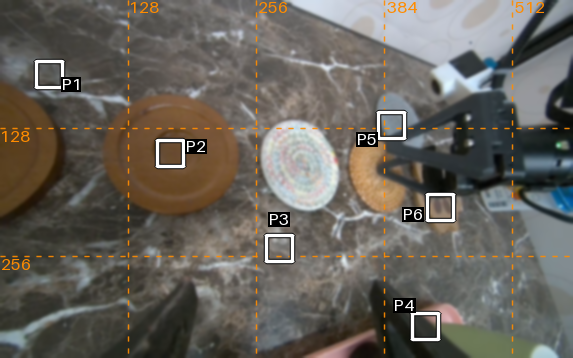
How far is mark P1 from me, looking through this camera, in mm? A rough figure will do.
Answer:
169 mm
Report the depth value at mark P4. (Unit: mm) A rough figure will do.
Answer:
66 mm
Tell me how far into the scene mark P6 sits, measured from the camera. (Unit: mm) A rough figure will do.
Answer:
331 mm
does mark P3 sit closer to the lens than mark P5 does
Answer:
Yes
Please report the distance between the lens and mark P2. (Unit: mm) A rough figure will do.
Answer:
185 mm
